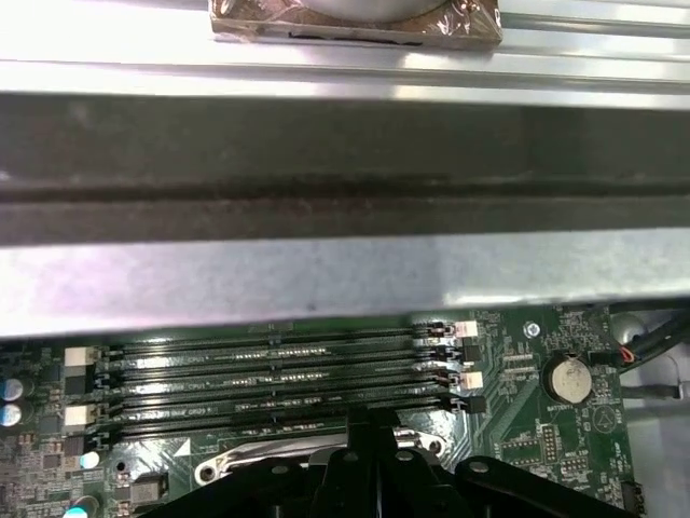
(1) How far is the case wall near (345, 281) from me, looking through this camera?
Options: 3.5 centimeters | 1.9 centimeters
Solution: 3.5 centimeters
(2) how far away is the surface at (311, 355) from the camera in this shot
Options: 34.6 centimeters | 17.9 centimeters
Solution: 17.9 centimeters
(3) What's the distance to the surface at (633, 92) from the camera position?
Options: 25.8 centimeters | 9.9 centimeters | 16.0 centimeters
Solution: 25.8 centimeters
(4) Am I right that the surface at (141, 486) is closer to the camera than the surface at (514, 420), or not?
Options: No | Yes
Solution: Yes
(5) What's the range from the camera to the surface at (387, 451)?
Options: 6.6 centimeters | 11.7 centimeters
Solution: 11.7 centimeters
